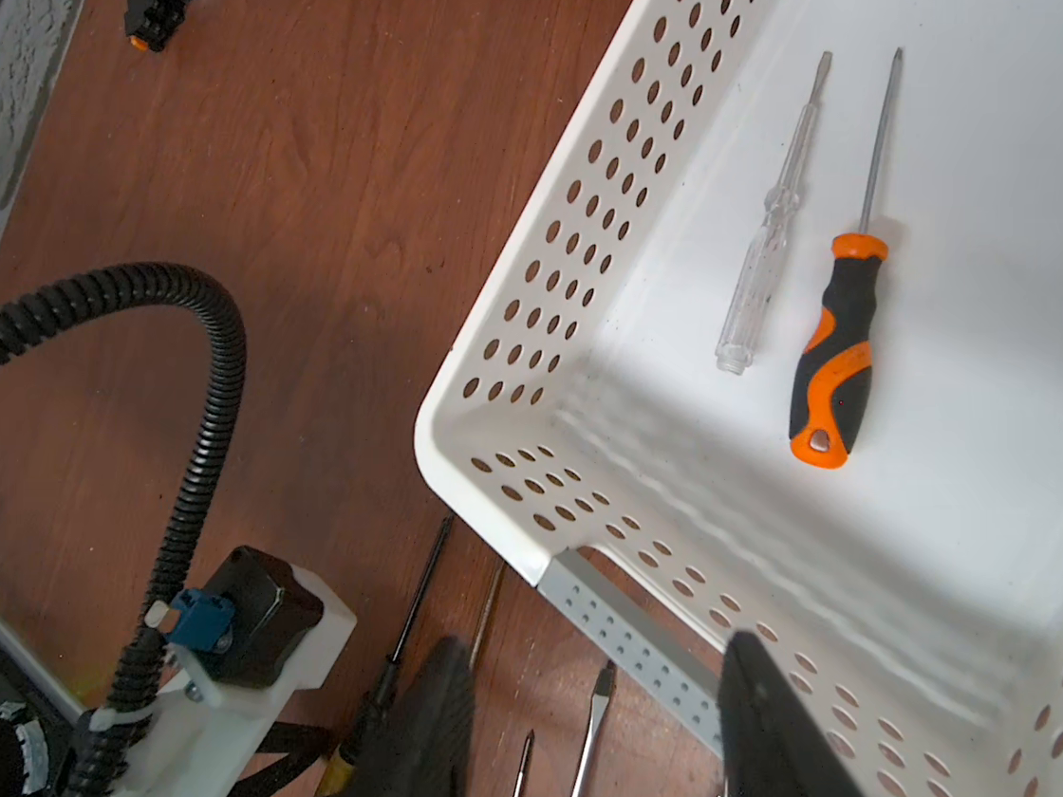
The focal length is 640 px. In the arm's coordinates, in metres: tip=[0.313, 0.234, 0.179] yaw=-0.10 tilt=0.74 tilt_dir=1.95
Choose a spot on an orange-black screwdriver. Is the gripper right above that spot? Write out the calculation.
Orange-black screwdriver: at (834, 351)
Spot straight below the gripper: (760, 519)
Offset right in the image ≈ 0.031 m
Offset up in the image ≈ 0.057 m
Image right, in the arm's axes = (cos(yaw), sin(yaw)) = (cos(-0.10), sin(-0.10)) = (0.995, -0.100)
Image up, in the arm's axes = (-sin(yaw), cos(yaw)) = (0.100, 0.995)
Move = offset right * image right + offset up * image up = 0.031 * (0.995, -0.100) + 0.057 * (0.100, 0.995) = (0.037, 0.054) m
Goal = tip + move = (0.313, 0.234) + (0.037, 0.054) = (0.350, 0.288) m
Distance to move = sqrt(0.037^2 + 0.054^2) = 0.065 m
Lined up (within 0.02 m)? 0.065 >= 0.02, so no
